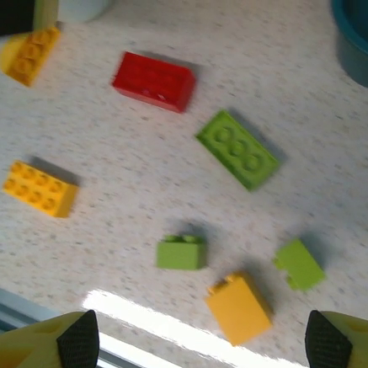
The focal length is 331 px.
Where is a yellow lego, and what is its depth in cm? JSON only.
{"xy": [238, 307], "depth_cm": 22.2}
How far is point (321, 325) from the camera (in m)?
0.082
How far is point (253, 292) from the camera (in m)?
0.226
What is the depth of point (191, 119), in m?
0.278
